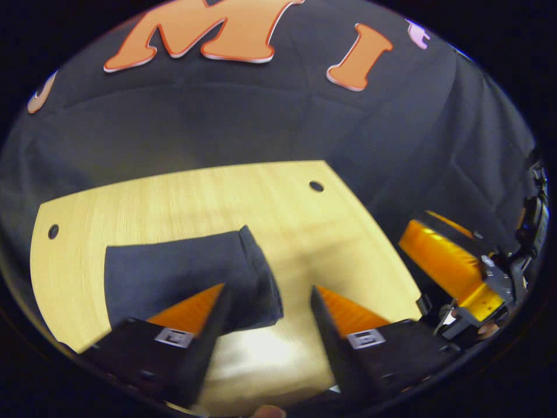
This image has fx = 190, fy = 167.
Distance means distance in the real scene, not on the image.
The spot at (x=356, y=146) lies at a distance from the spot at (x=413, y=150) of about 12.8 inches.
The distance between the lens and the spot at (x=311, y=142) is 18.1 inches.
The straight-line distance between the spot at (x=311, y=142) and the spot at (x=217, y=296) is 18.0 inches.
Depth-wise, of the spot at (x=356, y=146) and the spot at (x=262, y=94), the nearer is the spot at (x=262, y=94).
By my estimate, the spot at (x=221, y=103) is 10.9 inches from the camera.
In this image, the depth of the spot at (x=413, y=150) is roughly 23.0 inches.
